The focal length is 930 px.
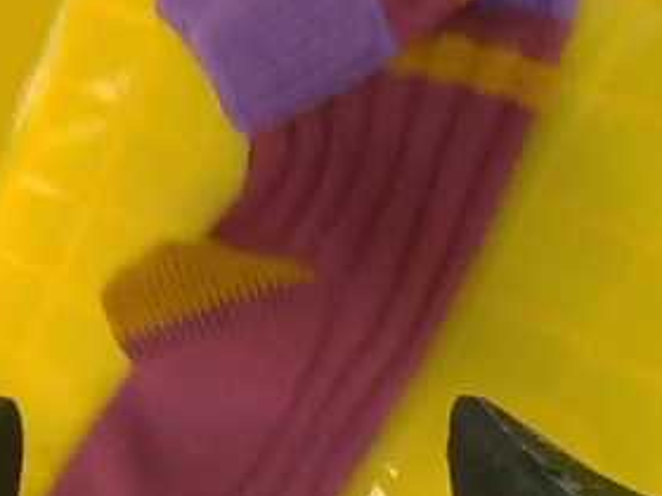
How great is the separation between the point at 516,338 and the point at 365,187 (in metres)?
0.049

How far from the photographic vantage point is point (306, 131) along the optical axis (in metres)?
0.221

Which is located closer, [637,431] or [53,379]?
[637,431]

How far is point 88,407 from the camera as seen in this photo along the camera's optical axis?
0.249 m

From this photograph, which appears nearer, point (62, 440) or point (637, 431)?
point (637, 431)

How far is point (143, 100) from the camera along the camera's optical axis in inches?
9.76

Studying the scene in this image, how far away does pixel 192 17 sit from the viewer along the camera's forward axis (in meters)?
0.220

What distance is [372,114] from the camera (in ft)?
0.704

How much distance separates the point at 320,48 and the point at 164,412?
0.098 meters

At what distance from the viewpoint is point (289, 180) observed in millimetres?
222

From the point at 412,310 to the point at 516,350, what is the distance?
0.084ft

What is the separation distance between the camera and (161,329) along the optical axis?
0.223 metres

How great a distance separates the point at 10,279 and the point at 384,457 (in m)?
0.118

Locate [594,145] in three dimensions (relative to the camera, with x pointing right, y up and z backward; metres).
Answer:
(0.058, 0.022, -0.210)

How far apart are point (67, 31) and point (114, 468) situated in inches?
4.73

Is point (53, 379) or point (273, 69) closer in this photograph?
point (273, 69)

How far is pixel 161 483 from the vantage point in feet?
0.759

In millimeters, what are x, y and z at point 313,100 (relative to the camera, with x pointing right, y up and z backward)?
(-4, 33, -213)

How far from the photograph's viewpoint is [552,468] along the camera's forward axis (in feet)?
0.363

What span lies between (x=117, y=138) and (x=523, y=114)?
0.357ft

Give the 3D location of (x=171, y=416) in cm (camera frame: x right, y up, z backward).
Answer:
(-4.1, -4.3, -23.1)
